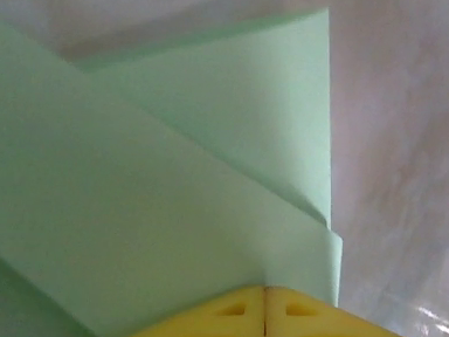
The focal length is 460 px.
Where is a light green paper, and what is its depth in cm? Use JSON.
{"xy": [130, 226], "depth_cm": 7.3}
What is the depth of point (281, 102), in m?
0.10
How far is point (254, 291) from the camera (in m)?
0.09
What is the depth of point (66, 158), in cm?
6.4
